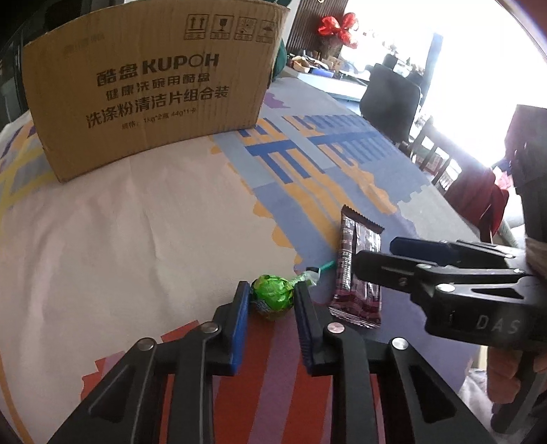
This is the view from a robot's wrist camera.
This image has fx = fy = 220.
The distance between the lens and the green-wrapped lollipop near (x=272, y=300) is 4.0 inches.
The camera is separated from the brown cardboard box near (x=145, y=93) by 5.1 inches.
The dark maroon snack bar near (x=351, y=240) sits 6.0 inches from the camera.
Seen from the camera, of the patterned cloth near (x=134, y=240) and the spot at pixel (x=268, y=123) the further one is the spot at pixel (x=268, y=123).
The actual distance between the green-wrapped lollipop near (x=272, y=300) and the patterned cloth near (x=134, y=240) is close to 4.0 inches.
